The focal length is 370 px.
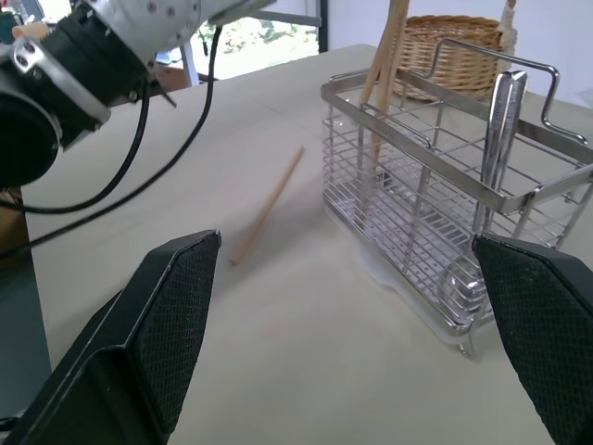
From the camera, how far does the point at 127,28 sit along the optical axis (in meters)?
0.226

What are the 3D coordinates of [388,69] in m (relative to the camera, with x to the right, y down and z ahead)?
(0.080, -0.128, 0.302)

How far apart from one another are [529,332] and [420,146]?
162 mm

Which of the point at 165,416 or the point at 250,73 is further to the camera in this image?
the point at 250,73

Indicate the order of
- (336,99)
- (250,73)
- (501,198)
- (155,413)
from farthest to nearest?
1. (250,73)
2. (336,99)
3. (501,198)
4. (155,413)

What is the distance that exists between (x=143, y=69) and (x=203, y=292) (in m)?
0.215

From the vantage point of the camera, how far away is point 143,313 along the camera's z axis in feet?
0.200

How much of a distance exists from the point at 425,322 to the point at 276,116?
0.431 meters

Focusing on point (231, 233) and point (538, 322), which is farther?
point (231, 233)

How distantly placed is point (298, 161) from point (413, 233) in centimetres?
24.1

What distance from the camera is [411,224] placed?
10.63 inches

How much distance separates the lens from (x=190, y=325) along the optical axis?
78 mm

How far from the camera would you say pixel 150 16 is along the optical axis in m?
0.227

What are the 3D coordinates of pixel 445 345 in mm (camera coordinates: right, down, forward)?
(112, 90, 266)

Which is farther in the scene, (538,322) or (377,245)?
(377,245)

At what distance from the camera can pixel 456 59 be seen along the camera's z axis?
0.581 metres

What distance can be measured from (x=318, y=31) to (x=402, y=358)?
3.627 feet

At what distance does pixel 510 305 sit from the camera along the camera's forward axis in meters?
0.084

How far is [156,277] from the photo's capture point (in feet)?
0.226

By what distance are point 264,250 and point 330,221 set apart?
7.8 centimetres

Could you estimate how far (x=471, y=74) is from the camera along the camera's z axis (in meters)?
0.601

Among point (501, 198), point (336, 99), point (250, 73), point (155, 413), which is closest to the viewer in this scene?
point (155, 413)

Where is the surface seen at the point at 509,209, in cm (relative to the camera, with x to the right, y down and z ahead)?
(11.5, -0.7, 19.2)
